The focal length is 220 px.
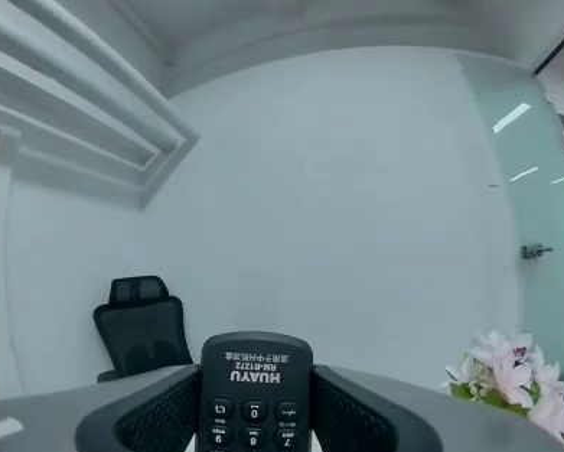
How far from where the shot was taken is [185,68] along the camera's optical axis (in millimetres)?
1647

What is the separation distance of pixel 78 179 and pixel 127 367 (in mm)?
1087

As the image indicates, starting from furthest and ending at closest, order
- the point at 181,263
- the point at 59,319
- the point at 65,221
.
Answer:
the point at 181,263 → the point at 65,221 → the point at 59,319

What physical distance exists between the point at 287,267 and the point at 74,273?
115.2cm

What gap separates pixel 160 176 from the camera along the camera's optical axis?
143.5 cm

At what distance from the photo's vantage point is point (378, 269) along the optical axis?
1.07m

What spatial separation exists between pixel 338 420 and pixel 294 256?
3.597 feet

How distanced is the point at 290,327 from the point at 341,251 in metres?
0.48

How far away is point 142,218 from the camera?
1.39 meters

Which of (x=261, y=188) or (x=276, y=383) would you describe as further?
(x=261, y=188)

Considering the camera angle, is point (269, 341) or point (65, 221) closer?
point (269, 341)

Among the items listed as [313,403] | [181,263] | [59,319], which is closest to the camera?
[313,403]

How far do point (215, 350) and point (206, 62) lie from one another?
7.138ft

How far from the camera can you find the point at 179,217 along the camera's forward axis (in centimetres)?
134.0

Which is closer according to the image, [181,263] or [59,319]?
[59,319]

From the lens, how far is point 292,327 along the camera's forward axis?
3.573 ft

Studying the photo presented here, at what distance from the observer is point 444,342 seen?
93.4cm

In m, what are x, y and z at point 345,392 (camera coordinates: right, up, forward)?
(0.027, -0.063, 0.069)

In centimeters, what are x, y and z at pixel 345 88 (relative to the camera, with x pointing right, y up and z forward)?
(40.9, 87.5, 129.7)

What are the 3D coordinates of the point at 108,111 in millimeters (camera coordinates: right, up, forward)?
(-930, 677, 955)

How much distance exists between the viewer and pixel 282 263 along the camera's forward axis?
1164 millimetres

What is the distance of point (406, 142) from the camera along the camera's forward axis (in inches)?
46.21

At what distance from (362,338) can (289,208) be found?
80.3 cm
